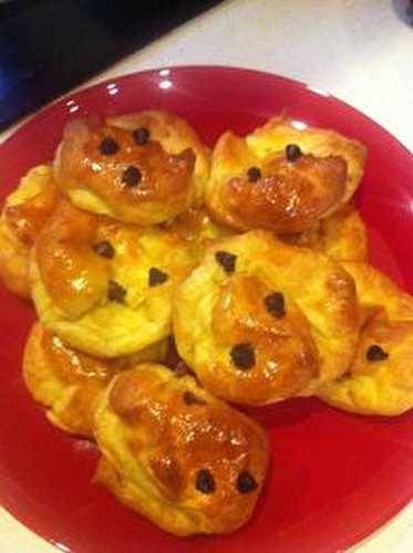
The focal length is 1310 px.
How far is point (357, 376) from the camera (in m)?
0.68
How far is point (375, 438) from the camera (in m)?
0.68
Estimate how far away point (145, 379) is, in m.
0.65
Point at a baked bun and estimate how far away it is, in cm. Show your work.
Position in the image: (265, 320)
Opposite edges: (174, 317), (358, 320)
Apparent span = sqrt((358 - 174)**2 + (320 - 317)**2) = 184 px
Real span ~ 9.2 cm
Depth = focal length * real span / apparent span = 1310 * 9.2 / 184 = 65.5 cm
